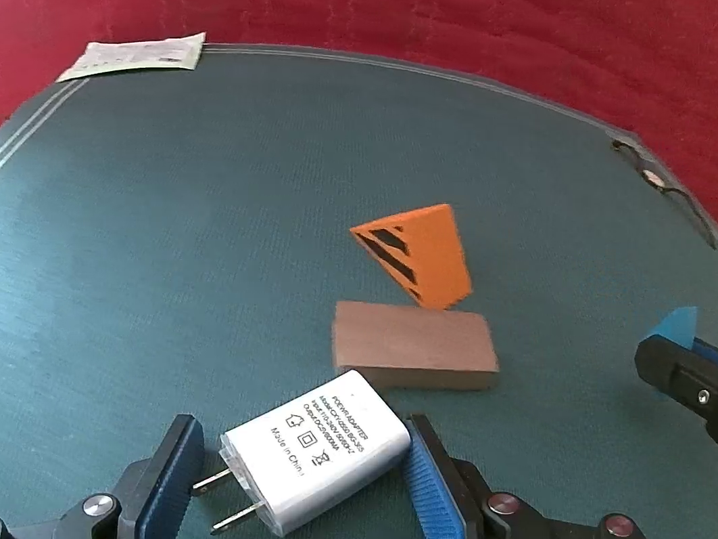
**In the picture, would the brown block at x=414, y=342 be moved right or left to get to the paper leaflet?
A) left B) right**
A

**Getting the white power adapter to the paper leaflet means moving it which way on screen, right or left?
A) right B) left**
B

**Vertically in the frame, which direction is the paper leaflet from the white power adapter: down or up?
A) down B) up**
B

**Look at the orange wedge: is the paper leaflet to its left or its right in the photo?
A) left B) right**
A

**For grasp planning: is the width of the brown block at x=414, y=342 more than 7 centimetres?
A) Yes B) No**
B

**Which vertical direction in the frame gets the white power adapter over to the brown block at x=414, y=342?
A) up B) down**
A

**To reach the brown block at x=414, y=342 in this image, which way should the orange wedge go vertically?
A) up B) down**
B

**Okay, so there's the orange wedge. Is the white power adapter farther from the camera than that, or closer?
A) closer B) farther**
A

